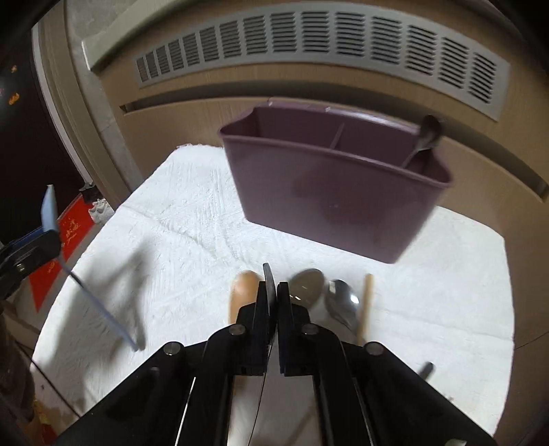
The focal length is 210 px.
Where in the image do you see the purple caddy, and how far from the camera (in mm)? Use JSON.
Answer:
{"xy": [329, 192], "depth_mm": 152}

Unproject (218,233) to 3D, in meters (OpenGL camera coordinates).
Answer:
(-0.060, -0.001, -0.228)

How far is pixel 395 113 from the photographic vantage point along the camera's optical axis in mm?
184

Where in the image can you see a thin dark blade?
(268, 274)

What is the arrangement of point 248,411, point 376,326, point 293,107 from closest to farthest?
point 248,411
point 376,326
point 293,107

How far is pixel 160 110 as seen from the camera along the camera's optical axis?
1.105ft

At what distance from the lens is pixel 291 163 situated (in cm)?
14.6

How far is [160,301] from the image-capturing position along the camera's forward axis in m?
0.18

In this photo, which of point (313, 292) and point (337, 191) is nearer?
point (337, 191)

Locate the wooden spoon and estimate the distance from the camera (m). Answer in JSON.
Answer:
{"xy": [242, 291], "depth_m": 0.167}

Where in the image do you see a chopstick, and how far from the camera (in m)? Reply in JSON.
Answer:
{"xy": [365, 308], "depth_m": 0.162}

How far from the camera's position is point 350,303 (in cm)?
16.7

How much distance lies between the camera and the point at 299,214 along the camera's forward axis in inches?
7.39

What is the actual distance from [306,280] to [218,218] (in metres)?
0.12

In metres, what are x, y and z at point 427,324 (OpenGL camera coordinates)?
(0.142, -0.084, -0.142)

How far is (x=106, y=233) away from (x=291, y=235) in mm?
276

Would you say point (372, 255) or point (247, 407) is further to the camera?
point (372, 255)

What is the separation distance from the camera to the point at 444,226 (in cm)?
20.3

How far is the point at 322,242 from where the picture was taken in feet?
0.67

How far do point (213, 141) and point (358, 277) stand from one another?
324 millimetres

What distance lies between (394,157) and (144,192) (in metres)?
0.35
